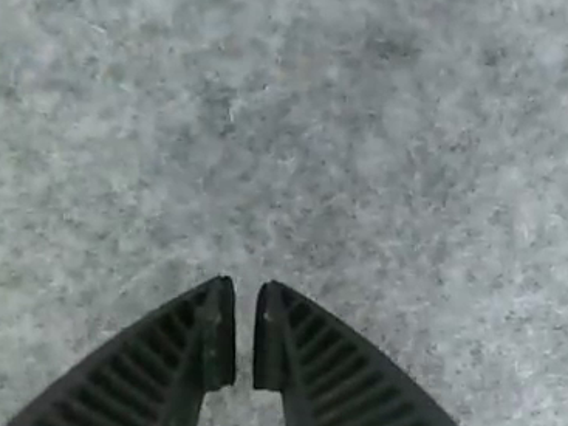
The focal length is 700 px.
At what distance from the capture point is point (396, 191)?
0.152 m

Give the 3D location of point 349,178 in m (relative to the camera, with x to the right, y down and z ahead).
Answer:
(0.014, -0.007, 0.150)

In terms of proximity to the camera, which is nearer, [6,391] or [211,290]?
[211,290]

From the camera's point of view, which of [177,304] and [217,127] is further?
[217,127]

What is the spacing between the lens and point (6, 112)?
138mm

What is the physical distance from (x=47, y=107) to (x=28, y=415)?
2.73 inches

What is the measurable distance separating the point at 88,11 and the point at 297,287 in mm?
71

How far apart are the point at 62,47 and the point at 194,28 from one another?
2.6cm

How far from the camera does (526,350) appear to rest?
0.525ft

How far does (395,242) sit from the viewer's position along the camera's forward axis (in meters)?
0.153

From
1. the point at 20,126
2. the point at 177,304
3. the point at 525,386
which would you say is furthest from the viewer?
the point at 525,386

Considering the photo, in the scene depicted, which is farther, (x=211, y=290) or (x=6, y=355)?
(x=6, y=355)

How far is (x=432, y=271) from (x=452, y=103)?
0.037m

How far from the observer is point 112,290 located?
145 mm

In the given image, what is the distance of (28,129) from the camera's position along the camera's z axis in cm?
13.9

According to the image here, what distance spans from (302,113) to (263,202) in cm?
2.0

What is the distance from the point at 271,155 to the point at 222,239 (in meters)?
0.021

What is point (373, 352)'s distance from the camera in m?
0.108

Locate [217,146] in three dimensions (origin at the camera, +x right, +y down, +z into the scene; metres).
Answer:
(-0.014, -0.014, 0.145)

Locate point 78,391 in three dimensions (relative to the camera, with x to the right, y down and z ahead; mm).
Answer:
(-28, 25, 98)

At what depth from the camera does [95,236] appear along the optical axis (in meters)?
0.144

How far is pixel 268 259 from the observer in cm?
14.9

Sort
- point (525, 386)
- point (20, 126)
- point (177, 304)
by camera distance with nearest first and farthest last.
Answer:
point (177, 304), point (20, 126), point (525, 386)
